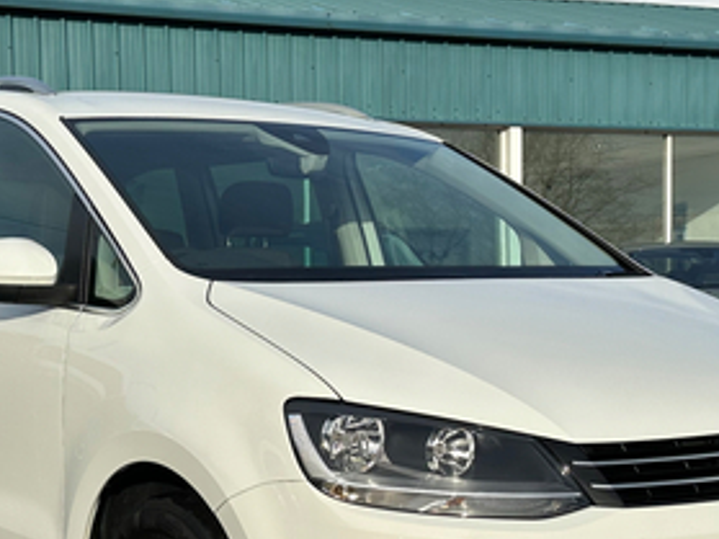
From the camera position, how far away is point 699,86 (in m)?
16.6

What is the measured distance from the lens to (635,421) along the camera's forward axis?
2.89 m

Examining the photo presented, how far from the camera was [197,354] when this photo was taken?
3.14m

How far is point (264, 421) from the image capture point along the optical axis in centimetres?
290

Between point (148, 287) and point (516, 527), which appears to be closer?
point (516, 527)

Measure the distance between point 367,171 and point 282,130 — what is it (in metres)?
0.29

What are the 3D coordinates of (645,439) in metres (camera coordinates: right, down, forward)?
(0.58, 0.35, 2.87)

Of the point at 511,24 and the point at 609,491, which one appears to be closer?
the point at 609,491

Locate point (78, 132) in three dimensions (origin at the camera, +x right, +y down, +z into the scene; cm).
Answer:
(-77, -37, 395)

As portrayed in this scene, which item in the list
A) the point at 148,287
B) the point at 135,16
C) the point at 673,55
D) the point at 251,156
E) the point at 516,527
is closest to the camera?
the point at 516,527

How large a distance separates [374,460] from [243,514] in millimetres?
305

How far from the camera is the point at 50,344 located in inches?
143

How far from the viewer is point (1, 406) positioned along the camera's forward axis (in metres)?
3.79

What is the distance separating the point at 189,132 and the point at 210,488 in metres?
1.47

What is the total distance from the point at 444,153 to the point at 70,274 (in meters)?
1.56

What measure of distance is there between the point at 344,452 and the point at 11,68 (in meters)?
11.4

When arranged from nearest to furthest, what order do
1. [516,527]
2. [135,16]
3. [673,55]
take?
1. [516,527]
2. [135,16]
3. [673,55]

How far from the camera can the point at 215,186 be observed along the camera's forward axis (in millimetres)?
3935

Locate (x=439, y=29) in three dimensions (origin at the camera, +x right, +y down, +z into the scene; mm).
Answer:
(836, -2498, 15123)

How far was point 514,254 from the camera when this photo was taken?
412 centimetres

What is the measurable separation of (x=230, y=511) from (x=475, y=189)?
1.90m

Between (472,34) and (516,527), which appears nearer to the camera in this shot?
(516,527)

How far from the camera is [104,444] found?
3.32 m
